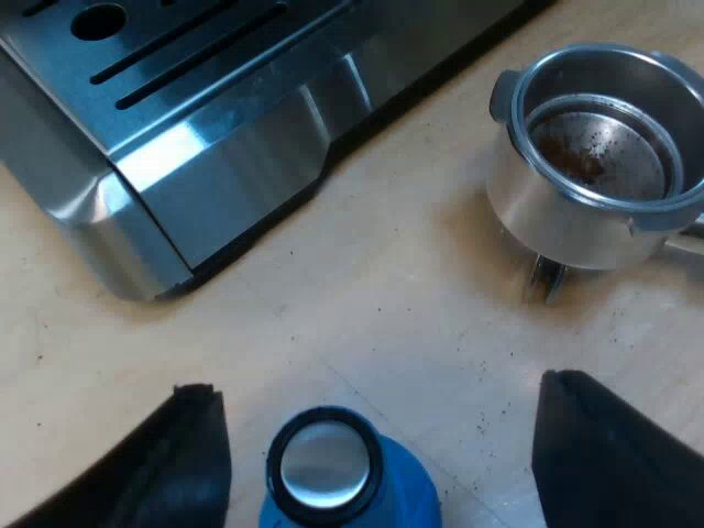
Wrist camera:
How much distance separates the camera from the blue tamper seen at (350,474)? 13.1 centimeters
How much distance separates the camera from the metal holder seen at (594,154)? 19.9 centimeters
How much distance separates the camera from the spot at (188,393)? 11.0 centimeters
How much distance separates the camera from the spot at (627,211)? 16.5 centimeters
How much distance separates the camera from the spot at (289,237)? 24.6 centimeters
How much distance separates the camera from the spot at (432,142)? 26.5 centimeters
